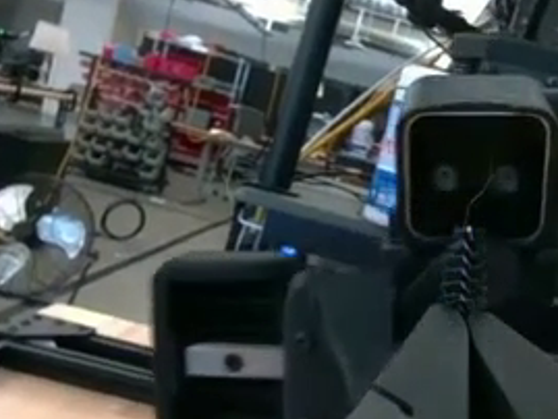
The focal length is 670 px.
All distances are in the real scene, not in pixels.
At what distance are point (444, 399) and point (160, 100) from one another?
5003 millimetres

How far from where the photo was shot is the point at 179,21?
496.4 cm

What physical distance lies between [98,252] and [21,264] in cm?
81.2

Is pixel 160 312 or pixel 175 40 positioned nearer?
pixel 160 312

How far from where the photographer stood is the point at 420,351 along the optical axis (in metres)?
0.085

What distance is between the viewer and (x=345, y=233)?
0.872 meters

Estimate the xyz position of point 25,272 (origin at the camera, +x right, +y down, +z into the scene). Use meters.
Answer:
(-1.015, 0.263, 2.999)

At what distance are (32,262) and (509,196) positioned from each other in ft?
9.947

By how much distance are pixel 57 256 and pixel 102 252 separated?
73.3 centimetres

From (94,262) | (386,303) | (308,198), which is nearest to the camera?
(386,303)

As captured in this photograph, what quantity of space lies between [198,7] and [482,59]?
4.936m

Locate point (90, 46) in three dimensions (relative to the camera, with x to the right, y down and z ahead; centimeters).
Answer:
(-127.5, -113.1, 502.1)

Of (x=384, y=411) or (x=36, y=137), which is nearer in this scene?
(x=384, y=411)

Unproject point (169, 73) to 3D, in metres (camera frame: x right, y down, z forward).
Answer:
(-0.737, -0.948, 4.944)

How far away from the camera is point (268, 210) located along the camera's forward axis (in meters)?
0.926

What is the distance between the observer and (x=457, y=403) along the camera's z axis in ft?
0.230

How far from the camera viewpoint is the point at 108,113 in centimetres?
491.5

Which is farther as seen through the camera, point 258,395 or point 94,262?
point 94,262

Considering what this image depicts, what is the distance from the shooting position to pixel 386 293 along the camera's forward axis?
173 millimetres

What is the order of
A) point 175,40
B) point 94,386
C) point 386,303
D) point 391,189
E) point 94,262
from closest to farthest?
1. point 386,303
2. point 94,386
3. point 391,189
4. point 94,262
5. point 175,40

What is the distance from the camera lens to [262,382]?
0.197m

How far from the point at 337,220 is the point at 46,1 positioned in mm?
4596

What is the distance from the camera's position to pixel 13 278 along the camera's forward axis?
2975mm
